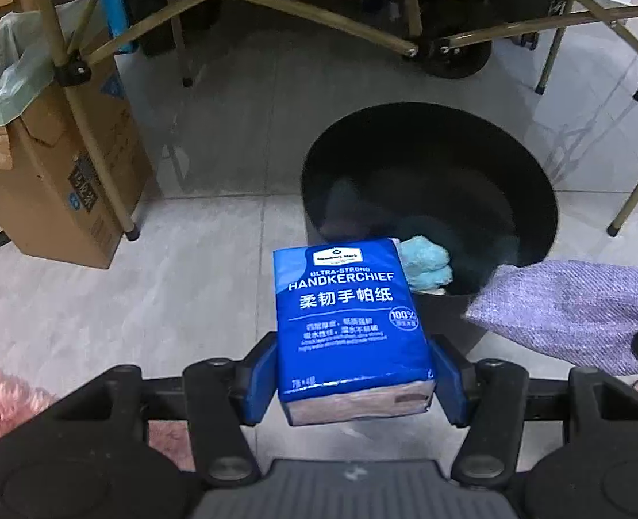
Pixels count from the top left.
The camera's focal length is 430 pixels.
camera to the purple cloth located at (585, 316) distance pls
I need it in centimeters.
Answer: Around 19.5 cm.
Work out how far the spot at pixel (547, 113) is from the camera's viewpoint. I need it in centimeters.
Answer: That's 83.4 cm.
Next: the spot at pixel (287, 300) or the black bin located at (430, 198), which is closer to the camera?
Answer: The spot at pixel (287, 300).
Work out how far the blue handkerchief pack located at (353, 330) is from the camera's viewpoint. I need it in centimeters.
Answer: Estimated at 14.3 cm.
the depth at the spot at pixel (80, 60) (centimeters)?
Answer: I'd say 39.4 cm.
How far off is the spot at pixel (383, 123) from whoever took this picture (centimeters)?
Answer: Roughly 41.0 cm from the viewpoint.
